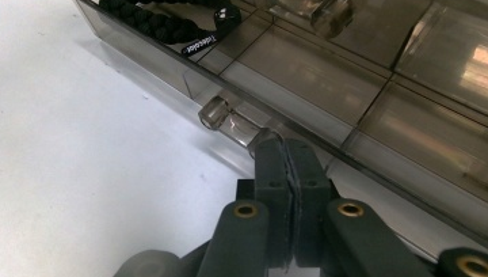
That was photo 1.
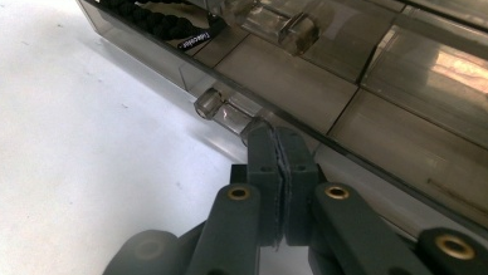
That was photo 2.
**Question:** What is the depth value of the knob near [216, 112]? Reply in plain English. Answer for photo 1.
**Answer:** Maybe 104mm.

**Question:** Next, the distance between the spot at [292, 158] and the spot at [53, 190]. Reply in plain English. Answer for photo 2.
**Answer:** Around 109mm.

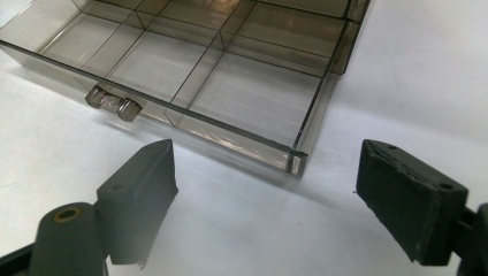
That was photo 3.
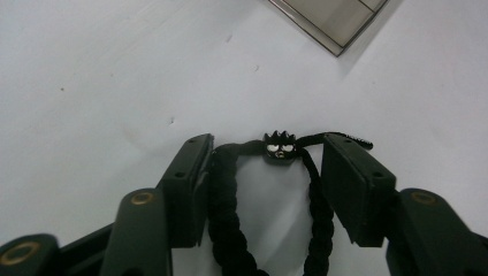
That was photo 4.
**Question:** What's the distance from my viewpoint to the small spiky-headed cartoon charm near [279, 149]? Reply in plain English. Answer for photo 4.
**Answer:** Somewhere near 109mm.

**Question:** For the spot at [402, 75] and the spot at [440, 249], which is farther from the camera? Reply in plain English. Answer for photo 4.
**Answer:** It would be the spot at [402, 75].

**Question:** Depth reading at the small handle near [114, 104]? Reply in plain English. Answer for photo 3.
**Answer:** Maybe 140mm.

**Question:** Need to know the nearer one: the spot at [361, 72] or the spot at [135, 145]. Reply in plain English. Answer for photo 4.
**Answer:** It looks like the spot at [135, 145] is nearer.

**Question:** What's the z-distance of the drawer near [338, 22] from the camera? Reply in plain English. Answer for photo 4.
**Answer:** I'd say 146mm.

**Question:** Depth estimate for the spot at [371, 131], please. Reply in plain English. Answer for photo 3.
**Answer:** That's 136mm.

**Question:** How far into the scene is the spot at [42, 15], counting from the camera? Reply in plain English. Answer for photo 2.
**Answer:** It's about 181mm away.

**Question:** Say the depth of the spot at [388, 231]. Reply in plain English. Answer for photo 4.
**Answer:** I'd say 67mm.

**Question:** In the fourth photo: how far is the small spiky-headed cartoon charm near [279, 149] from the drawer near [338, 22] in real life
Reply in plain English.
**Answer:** That's roughly 91mm.

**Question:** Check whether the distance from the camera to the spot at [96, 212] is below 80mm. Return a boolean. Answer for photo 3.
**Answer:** true

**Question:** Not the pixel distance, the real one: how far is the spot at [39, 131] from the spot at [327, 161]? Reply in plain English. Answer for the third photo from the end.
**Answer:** Just about 138mm.

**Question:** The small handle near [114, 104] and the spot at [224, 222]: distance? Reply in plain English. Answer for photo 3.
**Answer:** They're about 89mm apart.

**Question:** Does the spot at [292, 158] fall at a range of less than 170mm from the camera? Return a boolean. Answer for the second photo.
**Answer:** true

